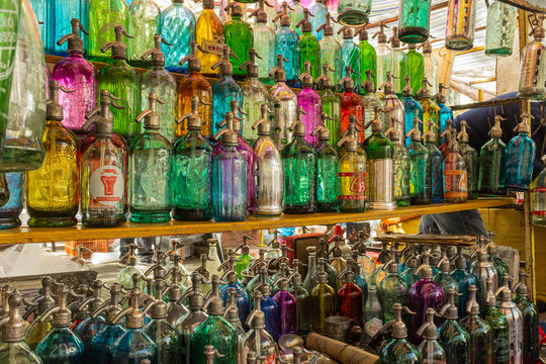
<question>From this vantage point, how far off is the green glass bottle seen at [122, 86]?</question>
<answer>The green glass bottle seen at [122, 86] has a depth from the camera of 1.70 meters.</answer>
<question>Can you tell how far the yellow glass bottle seen at [55, 172] is from the camera?</question>
<answer>Seen from the camera, the yellow glass bottle seen at [55, 172] lies at a depth of 1.51 meters.</answer>
<question>Estimate the distance that separates the turquoise glass bottle seen at [150, 169] and the yellow glass bottle seen at [55, 172].</question>
<answer>distance from the turquoise glass bottle seen at [150, 169] to the yellow glass bottle seen at [55, 172] is roughly 0.22 meters</answer>
<question>How far is the blue glass bottle seen at [224, 90] from me, looking through this camera?</question>
<answer>The distance from the camera to the blue glass bottle seen at [224, 90] comes out to 1.85 meters.</answer>
<question>Quick one: depth of the turquoise glass bottle seen at [150, 169]?</question>
<answer>Along the camera's viewing axis, the turquoise glass bottle seen at [150, 169] is 1.63 meters out.</answer>
<question>what depth is point [158, 79] at</question>
<answer>Along the camera's viewing axis, point [158, 79] is 1.74 meters out.</answer>
<question>depth from camera for the purple glass bottle seen at [76, 81]</question>
<answer>The purple glass bottle seen at [76, 81] has a depth from the camera of 1.63 meters.</answer>
